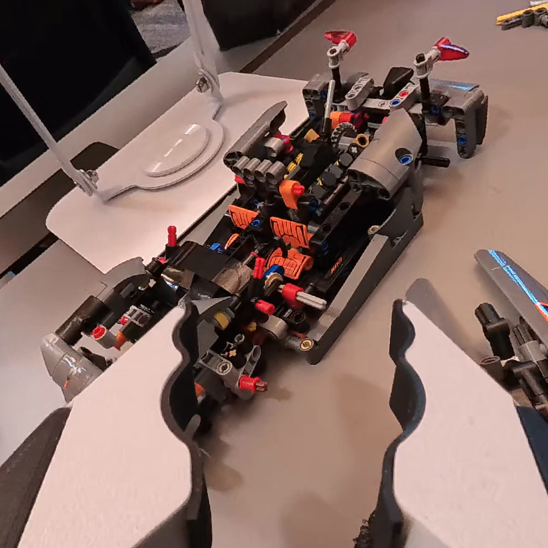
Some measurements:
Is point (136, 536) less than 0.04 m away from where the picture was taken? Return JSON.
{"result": false}
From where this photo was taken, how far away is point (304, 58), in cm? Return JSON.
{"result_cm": 43.8}
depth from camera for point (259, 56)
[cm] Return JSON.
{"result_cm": 47.8}
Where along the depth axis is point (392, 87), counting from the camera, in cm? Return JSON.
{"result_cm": 29.1}
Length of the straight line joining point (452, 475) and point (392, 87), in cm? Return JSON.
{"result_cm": 26.7}
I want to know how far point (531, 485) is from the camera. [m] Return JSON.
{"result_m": 0.067}
